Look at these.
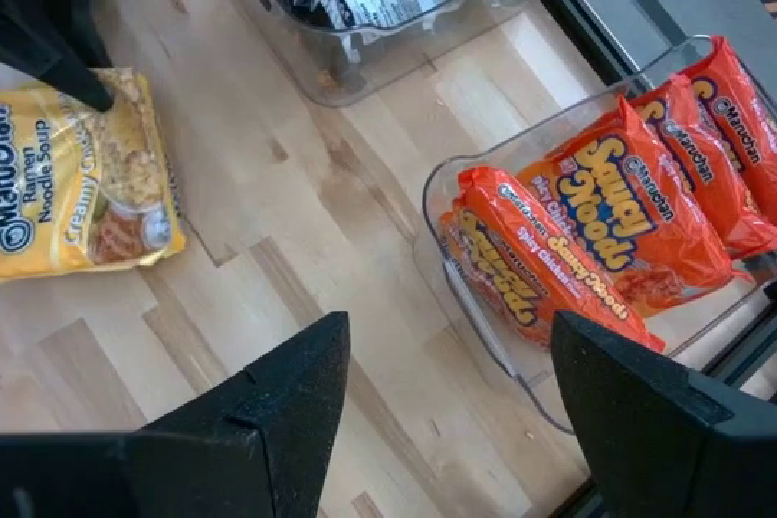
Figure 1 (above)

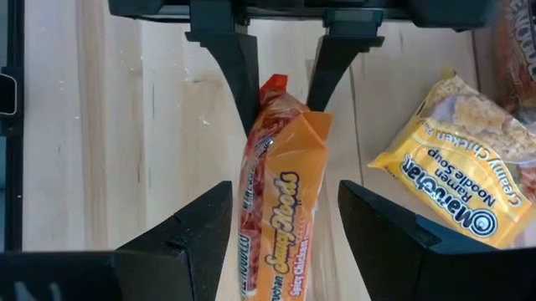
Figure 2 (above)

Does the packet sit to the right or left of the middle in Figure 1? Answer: left
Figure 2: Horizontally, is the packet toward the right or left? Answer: right
